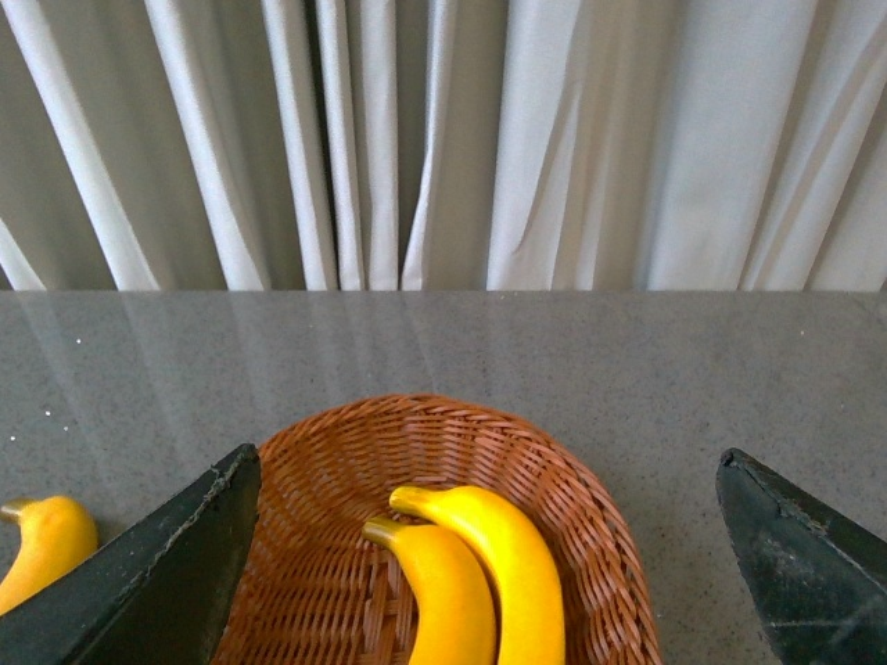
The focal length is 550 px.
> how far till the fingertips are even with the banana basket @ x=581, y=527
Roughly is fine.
0.14 meters
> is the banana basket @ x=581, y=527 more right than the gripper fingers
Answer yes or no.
Yes
